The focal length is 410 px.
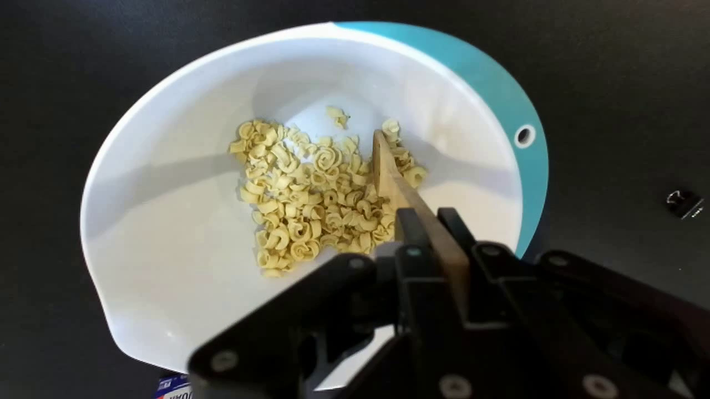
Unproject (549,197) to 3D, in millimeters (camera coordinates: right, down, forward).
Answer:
(222, -3, 470)

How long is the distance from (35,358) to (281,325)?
590 millimetres

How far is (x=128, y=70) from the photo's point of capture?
35.6 cm

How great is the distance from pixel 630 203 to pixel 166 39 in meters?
0.53

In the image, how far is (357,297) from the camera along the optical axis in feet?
0.38

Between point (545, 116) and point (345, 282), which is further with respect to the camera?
point (545, 116)

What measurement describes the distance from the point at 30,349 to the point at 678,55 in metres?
0.80

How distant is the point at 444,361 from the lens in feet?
0.25

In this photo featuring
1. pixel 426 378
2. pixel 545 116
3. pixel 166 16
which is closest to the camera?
pixel 426 378

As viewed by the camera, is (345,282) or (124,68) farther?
(124,68)

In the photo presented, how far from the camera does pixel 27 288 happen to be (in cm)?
45.8

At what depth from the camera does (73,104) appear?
1.200ft

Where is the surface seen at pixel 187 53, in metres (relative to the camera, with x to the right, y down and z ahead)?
(-0.148, -0.128, 0.354)

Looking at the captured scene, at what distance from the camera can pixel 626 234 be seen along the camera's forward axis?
0.51m

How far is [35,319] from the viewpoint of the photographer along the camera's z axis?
1.575 ft

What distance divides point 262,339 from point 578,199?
0.48 m

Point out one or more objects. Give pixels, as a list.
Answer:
- spoon [401,187]
- pasta [310,201]
- bowl [167,244]
- blue grip [499,89]

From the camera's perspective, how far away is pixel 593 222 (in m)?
0.50
